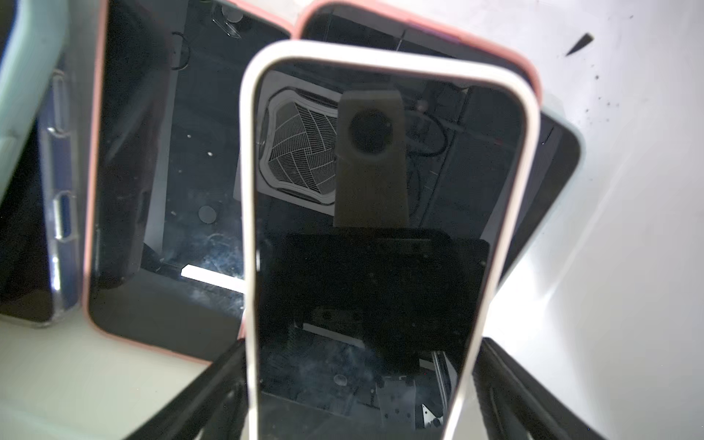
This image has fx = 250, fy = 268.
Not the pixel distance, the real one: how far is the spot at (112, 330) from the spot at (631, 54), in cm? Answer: 26.2
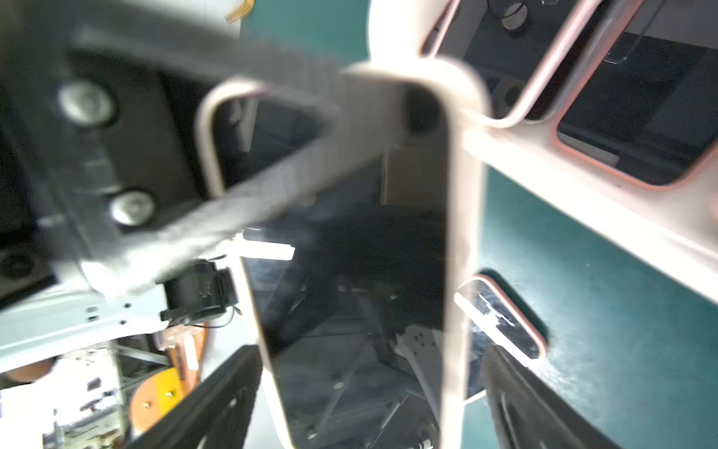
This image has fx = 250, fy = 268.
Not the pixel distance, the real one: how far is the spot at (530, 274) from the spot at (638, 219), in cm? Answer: 10.6
